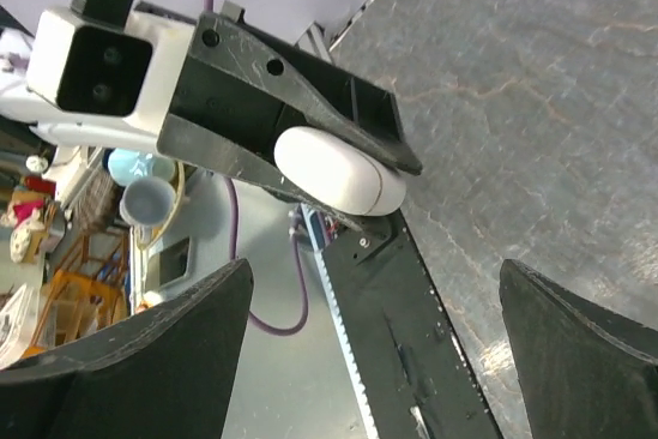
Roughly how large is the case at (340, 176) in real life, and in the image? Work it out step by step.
Physical size ≈ 5.6 cm
Endpoints: (277, 140), (397, 209)
Apparent size = √((397 - 277)² + (209 - 140)²) = 138 px
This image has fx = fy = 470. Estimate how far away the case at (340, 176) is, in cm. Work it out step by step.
Distance from the camera = focal length × physical size / apparent size = 470 × 5.6 / 138 = 19.1 cm
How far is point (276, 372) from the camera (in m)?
0.56
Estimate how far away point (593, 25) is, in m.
0.41
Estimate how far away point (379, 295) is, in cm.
48.5
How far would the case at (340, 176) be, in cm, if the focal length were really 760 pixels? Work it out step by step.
Distance from the camera = focal length × physical size / apparent size = 760 × 5.6 / 138 = 30.8 cm
